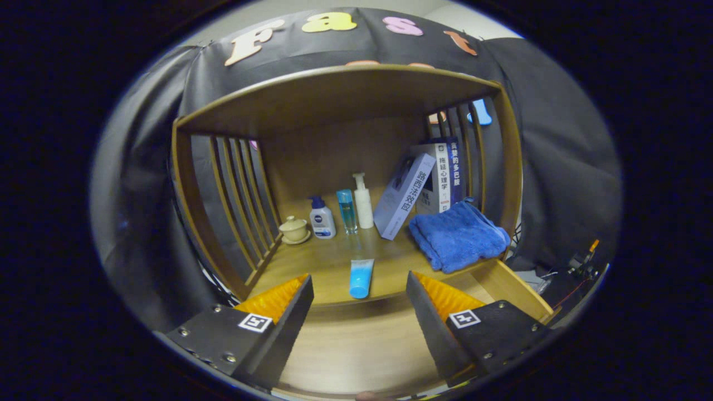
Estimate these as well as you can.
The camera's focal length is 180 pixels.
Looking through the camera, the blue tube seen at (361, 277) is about 0.273 metres away.
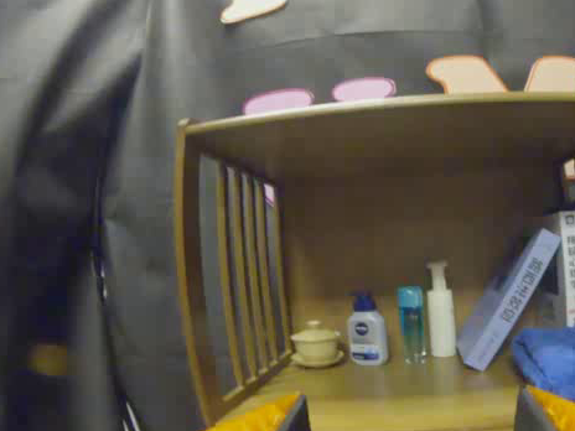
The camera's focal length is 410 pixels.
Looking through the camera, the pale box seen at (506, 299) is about 0.481 metres away.
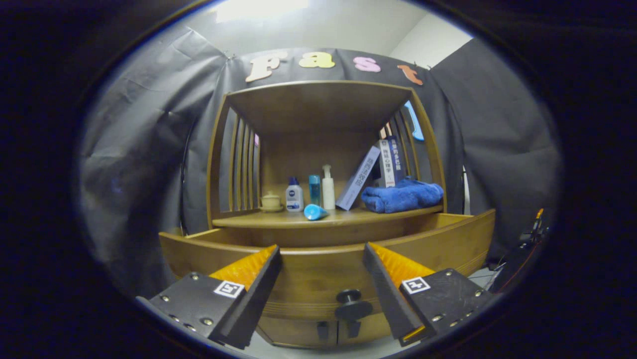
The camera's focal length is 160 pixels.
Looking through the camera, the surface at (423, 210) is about 0.289 metres away.
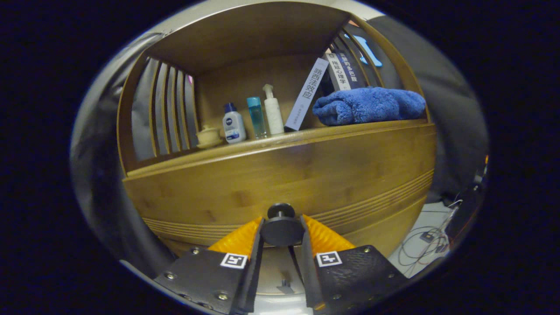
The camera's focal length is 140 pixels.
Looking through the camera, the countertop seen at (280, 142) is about 0.122 metres away.
